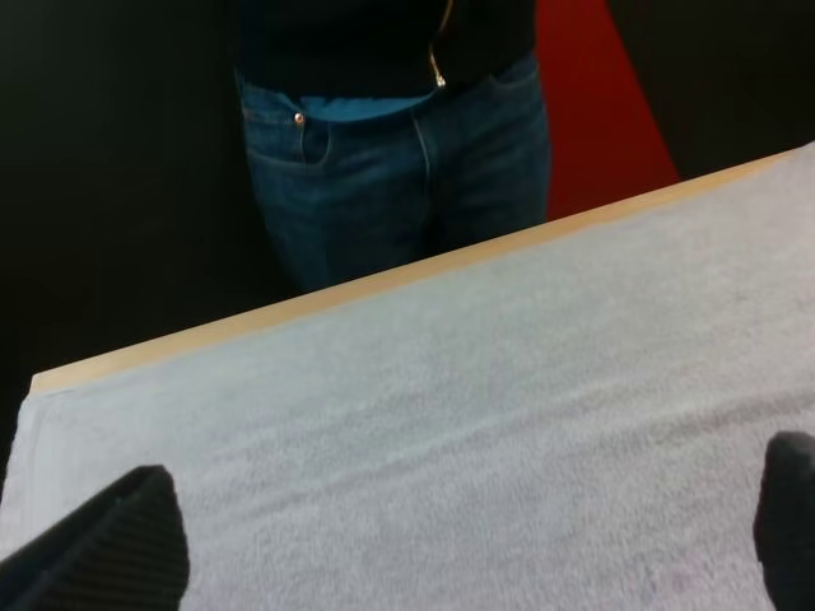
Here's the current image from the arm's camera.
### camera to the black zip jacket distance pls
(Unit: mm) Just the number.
767

